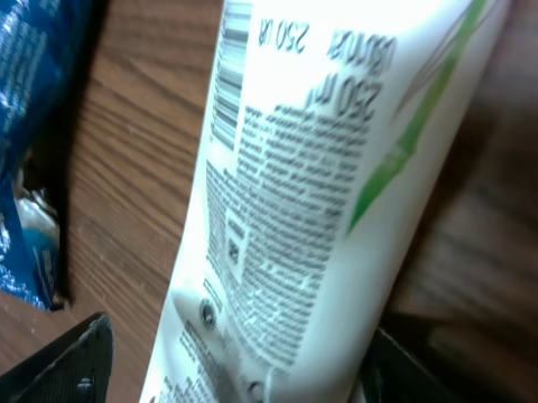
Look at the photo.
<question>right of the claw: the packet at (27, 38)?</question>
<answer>no</answer>
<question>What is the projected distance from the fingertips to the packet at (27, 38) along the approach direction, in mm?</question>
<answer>76 mm</answer>
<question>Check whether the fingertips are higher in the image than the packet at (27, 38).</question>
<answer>no</answer>
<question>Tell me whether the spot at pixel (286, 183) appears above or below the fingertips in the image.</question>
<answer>above</answer>
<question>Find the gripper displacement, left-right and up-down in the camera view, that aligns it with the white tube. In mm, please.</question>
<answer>16 mm right, then 66 mm up</answer>
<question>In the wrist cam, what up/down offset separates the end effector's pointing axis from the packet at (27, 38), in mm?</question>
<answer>70 mm up</answer>
